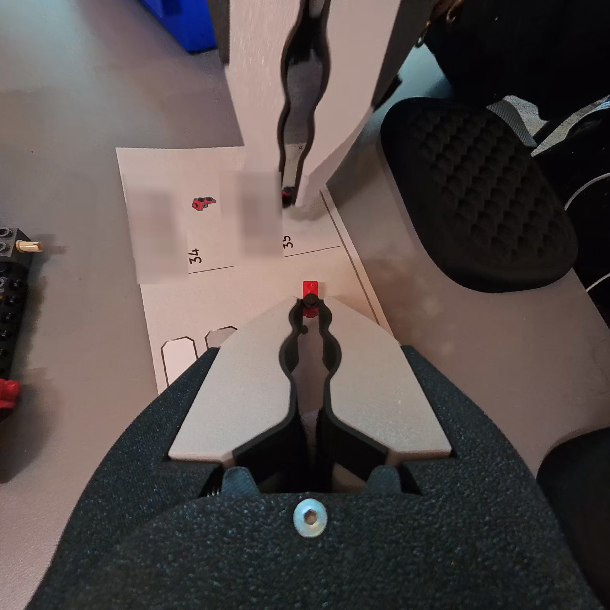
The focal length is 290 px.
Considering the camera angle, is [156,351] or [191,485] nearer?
[191,485]

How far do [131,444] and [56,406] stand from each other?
0.090 meters

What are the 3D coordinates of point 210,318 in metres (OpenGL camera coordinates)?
(-0.050, -0.007, -0.154)

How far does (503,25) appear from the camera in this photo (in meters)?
0.226

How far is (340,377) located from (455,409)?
0.101 feet

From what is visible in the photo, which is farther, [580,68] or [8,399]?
[580,68]

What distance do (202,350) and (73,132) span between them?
168 mm

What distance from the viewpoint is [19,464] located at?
0.114m

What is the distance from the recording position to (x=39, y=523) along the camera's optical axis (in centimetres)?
10.8

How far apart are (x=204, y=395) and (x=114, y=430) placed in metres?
0.079

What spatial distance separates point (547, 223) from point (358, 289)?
0.158 metres

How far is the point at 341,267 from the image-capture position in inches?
7.19

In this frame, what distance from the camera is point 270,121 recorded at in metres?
0.130

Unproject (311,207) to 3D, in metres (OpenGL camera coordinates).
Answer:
(0.005, 0.066, -0.199)

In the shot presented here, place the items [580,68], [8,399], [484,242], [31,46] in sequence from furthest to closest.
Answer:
[580,68]
[31,46]
[484,242]
[8,399]

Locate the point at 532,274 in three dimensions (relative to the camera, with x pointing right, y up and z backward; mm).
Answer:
(155, 21, -192)

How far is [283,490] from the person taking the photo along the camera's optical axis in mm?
123

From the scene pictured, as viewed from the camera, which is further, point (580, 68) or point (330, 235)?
point (580, 68)

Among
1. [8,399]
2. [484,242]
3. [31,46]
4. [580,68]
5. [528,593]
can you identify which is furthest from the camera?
[580,68]

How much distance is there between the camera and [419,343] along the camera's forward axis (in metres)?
0.171

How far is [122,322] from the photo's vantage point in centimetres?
14.5

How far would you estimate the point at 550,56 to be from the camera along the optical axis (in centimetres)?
23.7

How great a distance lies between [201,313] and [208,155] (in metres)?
0.118
